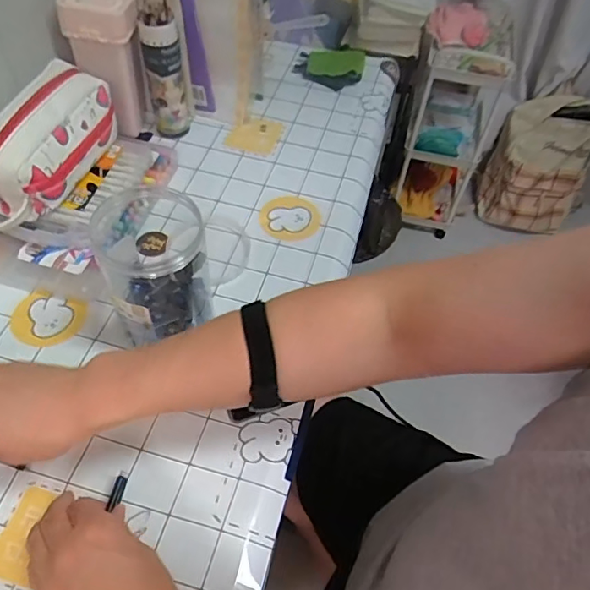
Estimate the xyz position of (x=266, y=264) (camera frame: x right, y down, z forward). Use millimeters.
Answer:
(-35, -37, 644)

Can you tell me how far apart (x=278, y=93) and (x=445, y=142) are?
0.875m

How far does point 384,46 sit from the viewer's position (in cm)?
144.9

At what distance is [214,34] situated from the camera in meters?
0.731

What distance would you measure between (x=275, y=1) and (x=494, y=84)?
76.2 centimetres

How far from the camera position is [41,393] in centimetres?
38.1

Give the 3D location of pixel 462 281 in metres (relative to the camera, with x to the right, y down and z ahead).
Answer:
(0.110, -0.008, 0.344)

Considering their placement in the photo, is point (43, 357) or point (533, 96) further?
point (533, 96)

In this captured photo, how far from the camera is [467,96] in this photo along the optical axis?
5.750 ft

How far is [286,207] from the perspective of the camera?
2.344 feet

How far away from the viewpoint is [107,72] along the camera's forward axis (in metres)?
0.691

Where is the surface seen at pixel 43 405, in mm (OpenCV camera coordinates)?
(-185, 81, 376)

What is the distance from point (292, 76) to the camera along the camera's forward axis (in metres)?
0.920

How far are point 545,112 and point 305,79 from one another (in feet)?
3.756

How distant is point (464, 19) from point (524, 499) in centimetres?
159.1

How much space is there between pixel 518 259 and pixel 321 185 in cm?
45.5

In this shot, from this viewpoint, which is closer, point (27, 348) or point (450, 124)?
point (27, 348)

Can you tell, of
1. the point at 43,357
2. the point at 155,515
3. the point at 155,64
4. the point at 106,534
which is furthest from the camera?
the point at 155,64

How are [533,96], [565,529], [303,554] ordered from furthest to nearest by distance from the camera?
1. [533,96]
2. [303,554]
3. [565,529]

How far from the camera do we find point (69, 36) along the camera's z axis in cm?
65.0

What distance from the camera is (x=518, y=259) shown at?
0.324 meters

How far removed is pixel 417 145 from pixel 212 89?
0.941 m

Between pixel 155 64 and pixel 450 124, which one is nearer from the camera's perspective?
pixel 155 64
